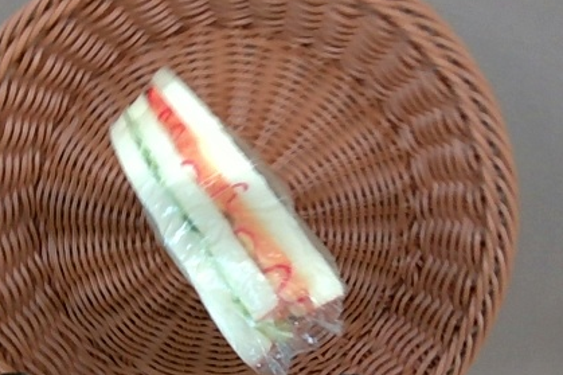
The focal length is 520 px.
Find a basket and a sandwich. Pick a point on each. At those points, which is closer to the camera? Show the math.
Basket: at (32, 153), depth: about 28.8 cm
Sandwich: at (222, 222), depth: about 21.5 cm
Comparison: 21.5 < 28.8
Closer: sandwich
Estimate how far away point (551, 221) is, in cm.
31.6
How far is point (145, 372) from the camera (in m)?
0.324
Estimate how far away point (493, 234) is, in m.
0.257
